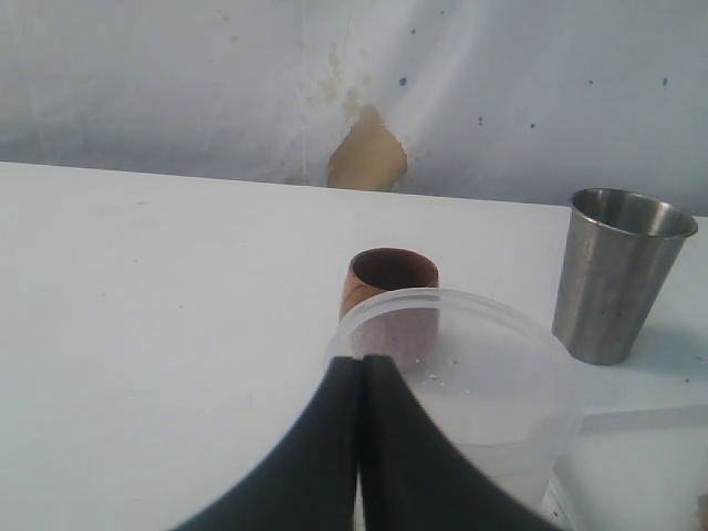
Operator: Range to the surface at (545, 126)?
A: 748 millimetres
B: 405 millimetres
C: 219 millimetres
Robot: A
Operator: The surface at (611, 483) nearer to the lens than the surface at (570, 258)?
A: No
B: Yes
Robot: B
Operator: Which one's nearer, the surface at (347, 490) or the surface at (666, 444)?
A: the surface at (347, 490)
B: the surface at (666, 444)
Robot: A
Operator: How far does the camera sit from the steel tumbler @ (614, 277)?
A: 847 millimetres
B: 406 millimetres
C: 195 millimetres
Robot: B
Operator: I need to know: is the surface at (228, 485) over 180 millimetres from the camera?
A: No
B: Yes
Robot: B
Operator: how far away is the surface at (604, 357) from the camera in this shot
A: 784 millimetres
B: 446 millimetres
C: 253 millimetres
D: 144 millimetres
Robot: B
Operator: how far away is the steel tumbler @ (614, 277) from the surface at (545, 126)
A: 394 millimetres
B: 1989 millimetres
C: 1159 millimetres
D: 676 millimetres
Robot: A
